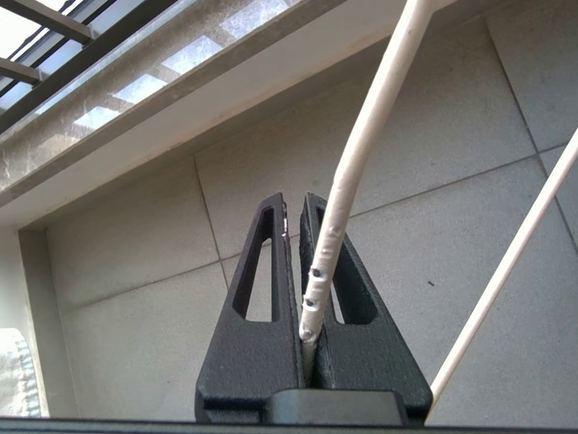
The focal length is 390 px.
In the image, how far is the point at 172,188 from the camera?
0.904 m

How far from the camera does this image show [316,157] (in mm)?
761

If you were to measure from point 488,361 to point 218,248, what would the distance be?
544 mm

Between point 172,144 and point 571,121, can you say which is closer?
point 571,121

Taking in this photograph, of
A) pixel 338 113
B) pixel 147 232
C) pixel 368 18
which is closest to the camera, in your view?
pixel 368 18

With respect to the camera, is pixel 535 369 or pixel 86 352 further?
pixel 86 352

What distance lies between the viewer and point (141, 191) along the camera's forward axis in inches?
37.09

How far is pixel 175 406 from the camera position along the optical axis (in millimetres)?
915

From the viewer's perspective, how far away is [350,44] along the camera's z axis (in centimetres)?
62.9

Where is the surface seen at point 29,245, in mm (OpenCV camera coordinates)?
(-736, 79, 1049)

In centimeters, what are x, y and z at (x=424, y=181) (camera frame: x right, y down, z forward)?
(22.7, -6.0, 68.3)

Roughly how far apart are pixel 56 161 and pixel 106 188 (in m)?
0.252

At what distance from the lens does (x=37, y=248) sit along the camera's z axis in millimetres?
1068

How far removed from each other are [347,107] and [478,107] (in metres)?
0.213

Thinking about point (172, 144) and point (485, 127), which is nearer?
point (485, 127)

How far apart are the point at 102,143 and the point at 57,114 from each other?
0.093 m

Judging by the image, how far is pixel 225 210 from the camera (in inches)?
33.42

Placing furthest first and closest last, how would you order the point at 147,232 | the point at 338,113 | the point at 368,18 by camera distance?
the point at 147,232
the point at 338,113
the point at 368,18

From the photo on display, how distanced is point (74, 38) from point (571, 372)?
2.833 feet

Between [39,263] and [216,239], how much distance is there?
593 millimetres

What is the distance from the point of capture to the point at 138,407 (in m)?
0.966

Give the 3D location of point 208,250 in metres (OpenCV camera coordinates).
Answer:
(-0.184, 0.075, 0.871)

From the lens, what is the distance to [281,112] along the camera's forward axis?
788mm
